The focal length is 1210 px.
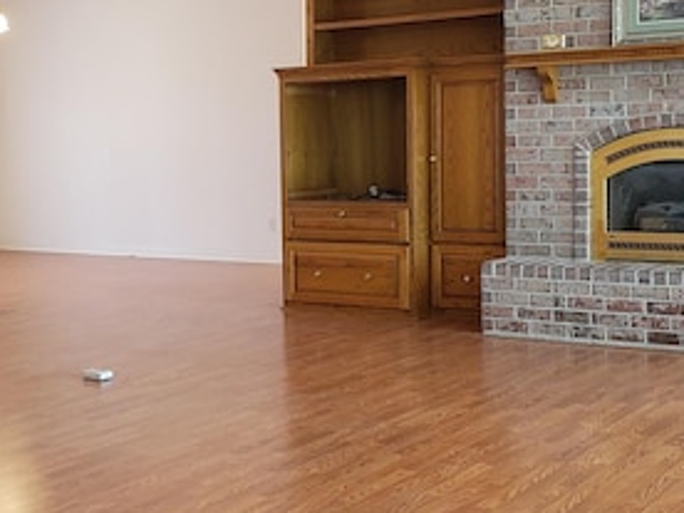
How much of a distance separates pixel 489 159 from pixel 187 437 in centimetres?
350

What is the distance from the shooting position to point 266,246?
1062 cm

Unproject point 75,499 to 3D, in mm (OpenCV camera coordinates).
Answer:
(-838, 769, 3782)

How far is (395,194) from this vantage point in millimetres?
8202

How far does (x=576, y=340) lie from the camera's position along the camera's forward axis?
6.69 m

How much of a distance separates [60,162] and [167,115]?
149 centimetres

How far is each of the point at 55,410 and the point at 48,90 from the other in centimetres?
741

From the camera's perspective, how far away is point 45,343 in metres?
6.63

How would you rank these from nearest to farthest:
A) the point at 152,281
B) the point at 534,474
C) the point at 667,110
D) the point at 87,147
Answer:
1. the point at 534,474
2. the point at 667,110
3. the point at 152,281
4. the point at 87,147

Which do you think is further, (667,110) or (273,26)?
(273,26)

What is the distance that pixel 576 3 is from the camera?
697 cm

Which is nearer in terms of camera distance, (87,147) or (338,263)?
(338,263)

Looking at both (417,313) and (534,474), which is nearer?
(534,474)

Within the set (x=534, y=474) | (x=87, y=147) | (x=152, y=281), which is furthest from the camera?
(x=87, y=147)

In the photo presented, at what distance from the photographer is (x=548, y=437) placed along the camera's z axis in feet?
15.2

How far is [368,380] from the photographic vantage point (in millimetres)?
5645

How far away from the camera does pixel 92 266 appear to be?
10.6 m

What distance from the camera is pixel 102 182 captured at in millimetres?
11608

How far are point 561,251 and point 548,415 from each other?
230 cm

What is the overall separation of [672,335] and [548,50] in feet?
5.59

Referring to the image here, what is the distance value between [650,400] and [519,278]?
1669mm

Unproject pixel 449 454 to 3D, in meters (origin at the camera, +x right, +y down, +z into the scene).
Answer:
(0.37, 0.69, 4.37)

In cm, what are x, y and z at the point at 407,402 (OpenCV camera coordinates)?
(27, 61, 520)
